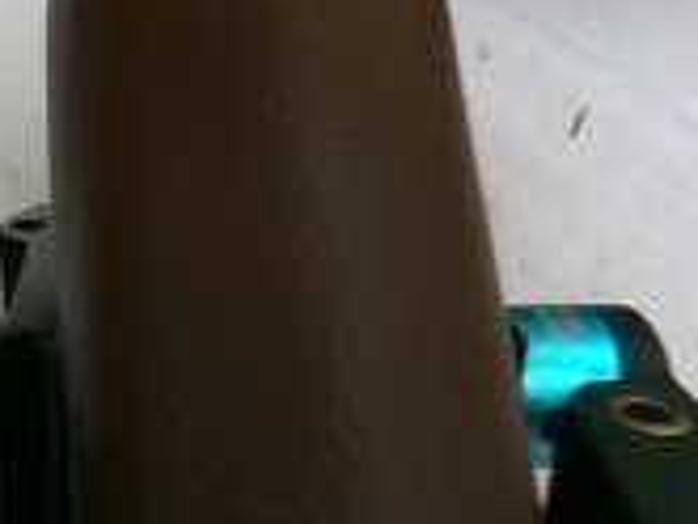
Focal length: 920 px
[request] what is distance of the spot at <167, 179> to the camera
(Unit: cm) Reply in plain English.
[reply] Measured from the camera, the spot at <167, 179> is 6.6cm away.
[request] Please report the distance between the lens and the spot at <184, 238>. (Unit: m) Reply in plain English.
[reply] The spot at <184, 238> has a depth from the camera of 0.064m.
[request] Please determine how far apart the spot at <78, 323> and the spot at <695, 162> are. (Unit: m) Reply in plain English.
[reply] Straight-line distance, the spot at <78, 323> to the spot at <695, 162>: 0.123m.
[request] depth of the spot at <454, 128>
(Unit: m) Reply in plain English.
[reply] The distance between the lens and the spot at <454, 128> is 0.075m.
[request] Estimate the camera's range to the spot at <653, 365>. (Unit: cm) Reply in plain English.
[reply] The estimated depth of the spot at <653, 365> from the camera is 9.3cm.
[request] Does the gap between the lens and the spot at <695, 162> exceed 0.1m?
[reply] yes
